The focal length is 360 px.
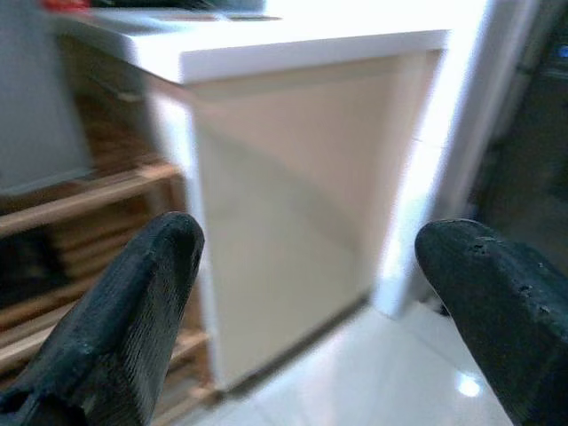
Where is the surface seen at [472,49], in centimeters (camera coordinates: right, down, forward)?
(35.7, -30.0, 67.4)

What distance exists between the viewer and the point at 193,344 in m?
0.672

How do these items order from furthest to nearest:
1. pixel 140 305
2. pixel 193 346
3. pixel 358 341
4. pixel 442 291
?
1. pixel 358 341
2. pixel 193 346
3. pixel 442 291
4. pixel 140 305

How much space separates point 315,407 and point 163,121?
2.465 ft

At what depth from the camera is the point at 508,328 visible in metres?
0.068

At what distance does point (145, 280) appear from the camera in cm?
6.7

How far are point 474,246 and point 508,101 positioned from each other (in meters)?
0.871

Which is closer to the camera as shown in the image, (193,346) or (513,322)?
(513,322)

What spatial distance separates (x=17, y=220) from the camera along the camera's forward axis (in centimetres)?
36.7

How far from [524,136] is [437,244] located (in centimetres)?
90.5

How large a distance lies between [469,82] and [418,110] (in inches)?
4.47

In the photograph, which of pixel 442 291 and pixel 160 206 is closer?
pixel 442 291

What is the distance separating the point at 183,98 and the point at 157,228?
379mm

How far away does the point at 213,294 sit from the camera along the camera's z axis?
600 millimetres

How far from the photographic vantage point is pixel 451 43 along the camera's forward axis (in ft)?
2.280

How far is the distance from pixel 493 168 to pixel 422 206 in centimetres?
19.2

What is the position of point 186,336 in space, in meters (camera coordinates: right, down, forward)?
(-0.186, 0.246, 0.683)

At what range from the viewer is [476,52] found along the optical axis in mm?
680

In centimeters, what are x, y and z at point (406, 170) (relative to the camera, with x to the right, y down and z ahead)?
(28.1, -8.6, 82.5)

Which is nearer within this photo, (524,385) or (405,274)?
(524,385)

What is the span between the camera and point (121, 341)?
0.058 m

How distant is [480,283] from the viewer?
0.247 ft

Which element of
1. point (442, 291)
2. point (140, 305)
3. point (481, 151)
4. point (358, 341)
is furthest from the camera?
point (358, 341)
